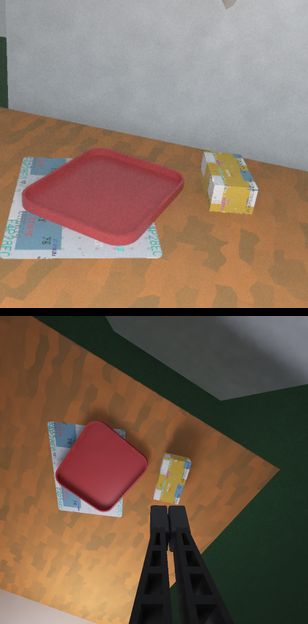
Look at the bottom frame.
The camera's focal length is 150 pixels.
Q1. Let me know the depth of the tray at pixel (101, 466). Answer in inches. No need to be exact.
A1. approximately 17 in

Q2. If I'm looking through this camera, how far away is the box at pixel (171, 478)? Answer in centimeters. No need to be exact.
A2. approximately 38 cm

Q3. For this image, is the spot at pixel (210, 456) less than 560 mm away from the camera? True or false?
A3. true

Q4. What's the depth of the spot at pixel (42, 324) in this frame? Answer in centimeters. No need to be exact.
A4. approximately 32 cm

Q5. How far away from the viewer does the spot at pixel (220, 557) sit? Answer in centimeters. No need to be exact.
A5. approximately 176 cm

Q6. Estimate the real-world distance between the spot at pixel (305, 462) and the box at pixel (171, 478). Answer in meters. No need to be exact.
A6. approximately 1.59 m

